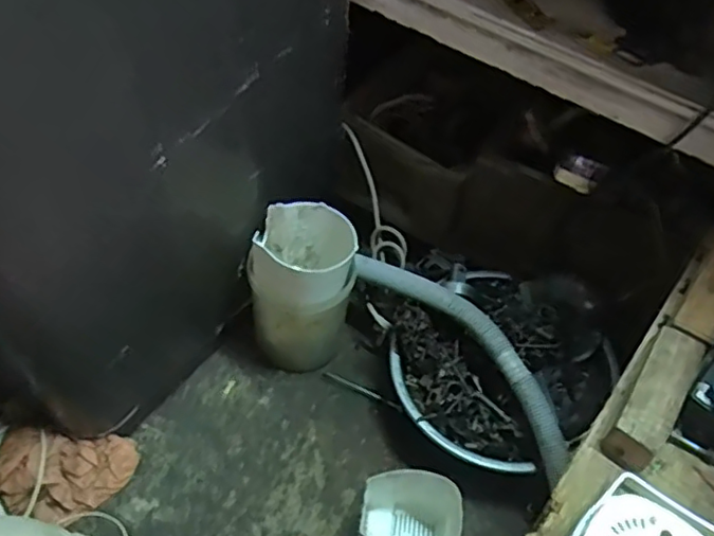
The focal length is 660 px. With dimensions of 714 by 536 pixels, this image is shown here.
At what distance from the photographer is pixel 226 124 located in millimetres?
718

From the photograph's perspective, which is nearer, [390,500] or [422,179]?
[390,500]

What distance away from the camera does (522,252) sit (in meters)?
0.93

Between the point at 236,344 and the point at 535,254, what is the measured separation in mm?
442

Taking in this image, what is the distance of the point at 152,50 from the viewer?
60.2cm

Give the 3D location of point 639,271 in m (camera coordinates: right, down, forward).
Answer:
(0.340, 0.006, 0.804)

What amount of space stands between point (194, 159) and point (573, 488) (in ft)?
1.64

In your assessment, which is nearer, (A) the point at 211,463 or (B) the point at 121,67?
(B) the point at 121,67

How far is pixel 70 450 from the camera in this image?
2.579ft

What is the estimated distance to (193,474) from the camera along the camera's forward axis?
0.84 m

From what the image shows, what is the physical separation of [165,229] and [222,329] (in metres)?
0.23

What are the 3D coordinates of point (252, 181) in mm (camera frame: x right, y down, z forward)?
(-128, -103, 805)

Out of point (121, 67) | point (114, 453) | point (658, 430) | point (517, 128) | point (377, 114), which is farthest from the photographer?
point (377, 114)

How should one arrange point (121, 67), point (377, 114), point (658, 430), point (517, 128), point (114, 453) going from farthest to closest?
point (377, 114) → point (517, 128) → point (114, 453) → point (121, 67) → point (658, 430)

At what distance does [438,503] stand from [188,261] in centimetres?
43.6

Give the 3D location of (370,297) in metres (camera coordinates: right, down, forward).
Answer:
(0.020, 0.046, 1.003)

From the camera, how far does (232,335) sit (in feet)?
3.10

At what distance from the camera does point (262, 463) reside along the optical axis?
33.66 inches

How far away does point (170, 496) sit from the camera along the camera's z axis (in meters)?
0.82

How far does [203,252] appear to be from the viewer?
2.676 feet

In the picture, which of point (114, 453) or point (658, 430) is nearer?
point (658, 430)

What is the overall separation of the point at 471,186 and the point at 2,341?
63.6 centimetres

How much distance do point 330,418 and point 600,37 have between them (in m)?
0.57
